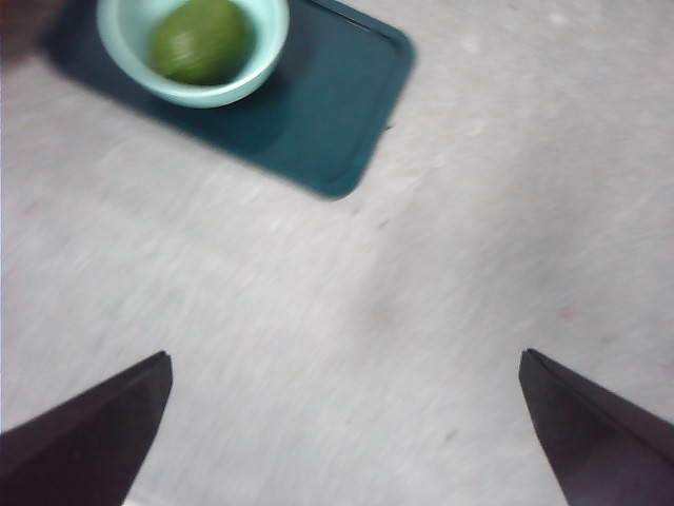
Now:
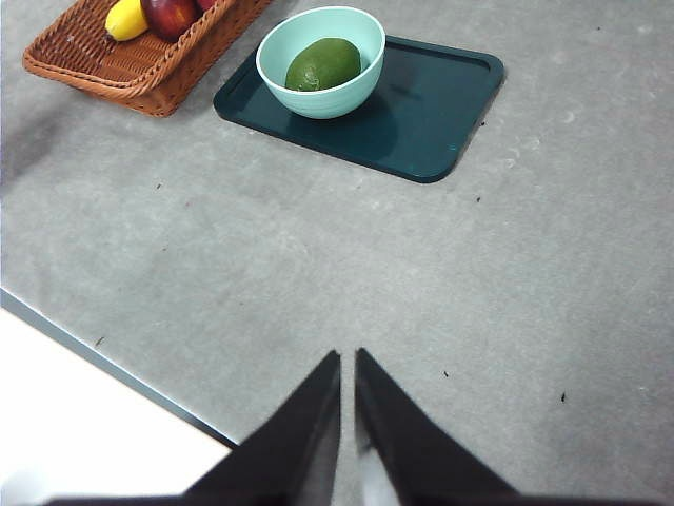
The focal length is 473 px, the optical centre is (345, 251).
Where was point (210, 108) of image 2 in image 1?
[38, 54]
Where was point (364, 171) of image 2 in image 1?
[261, 177]
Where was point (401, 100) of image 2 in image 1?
[301, 82]
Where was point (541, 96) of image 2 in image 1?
[452, 96]
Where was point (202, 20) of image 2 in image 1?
out of view
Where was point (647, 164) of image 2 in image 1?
[539, 194]
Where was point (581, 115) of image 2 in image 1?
[488, 127]
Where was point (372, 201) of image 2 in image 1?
[270, 220]
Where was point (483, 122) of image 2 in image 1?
[390, 126]
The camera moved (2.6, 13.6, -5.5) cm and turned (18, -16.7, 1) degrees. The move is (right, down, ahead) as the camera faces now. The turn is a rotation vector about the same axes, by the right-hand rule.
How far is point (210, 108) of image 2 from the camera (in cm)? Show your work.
In image 1: (38, 54)
Lens distortion: small
Without the rotation = (38, 54) rotated by (-18, 16.7, -1) degrees = (219, 230)
Disparity in y = 230 - 108 = 122 px
Pixels from centre = 230 - 251 = -21 px
Depth = (focal length × move down - pixels from centre × move ahead) / disparity = (473 × 13.6 - (-21) × (-5.5)) / 122 = (6432.8 - 115.5) / 122 = 6317.3 / 122 = 51.8 cm
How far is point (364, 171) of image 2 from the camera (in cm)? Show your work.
In image 1: (261, 177)
Lens distortion: small
Without the rotation = (261, 177) rotated by (-18, 16.7, -1) degrees = (401, 328)
Disparity in y = 328 - 171 = 157 px
Pixels from centre = 328 - 251 = 77 px
Depth = (focal length × move down - pixels from centre × move ahead) / disparity = (473 × 13.6 - 77 × (-5.5)) / 157 = (6432.8 - (-423.5)) / 157 = 6856.3 / 157 = 43.7 cm
